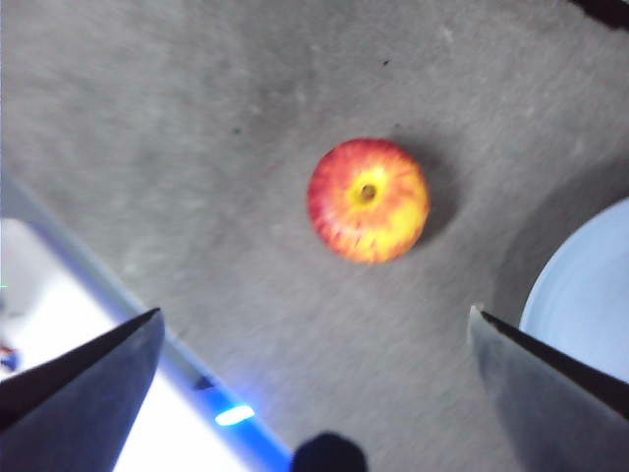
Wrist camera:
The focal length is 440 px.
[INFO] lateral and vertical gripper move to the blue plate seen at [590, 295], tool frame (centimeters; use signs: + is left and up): -15.7, -5.5
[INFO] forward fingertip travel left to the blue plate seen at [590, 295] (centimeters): 11.4
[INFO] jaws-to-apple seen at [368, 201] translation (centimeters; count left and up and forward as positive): -2.5, +0.2, +11.6
